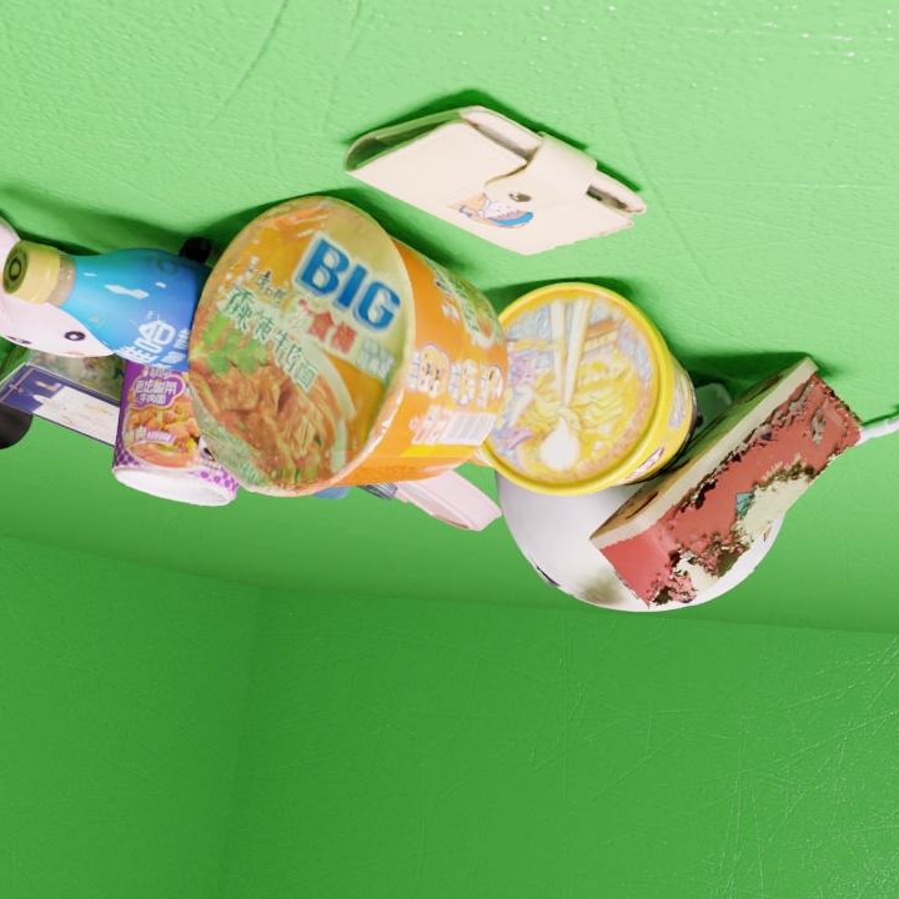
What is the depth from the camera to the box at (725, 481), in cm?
71.6
